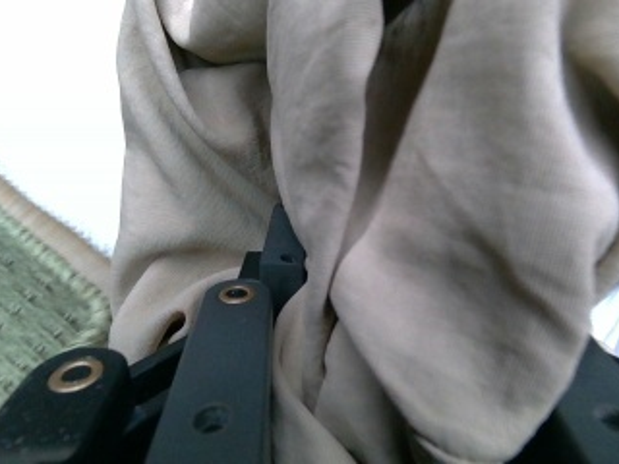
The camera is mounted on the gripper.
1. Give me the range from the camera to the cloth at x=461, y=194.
5.7 centimeters
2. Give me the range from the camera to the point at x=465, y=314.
5.9 centimeters
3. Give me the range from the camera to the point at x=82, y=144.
27.7 centimeters
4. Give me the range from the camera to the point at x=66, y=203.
26.3 centimeters
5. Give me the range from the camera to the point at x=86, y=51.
30.8 centimeters
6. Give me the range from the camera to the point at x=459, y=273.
5.9 centimeters
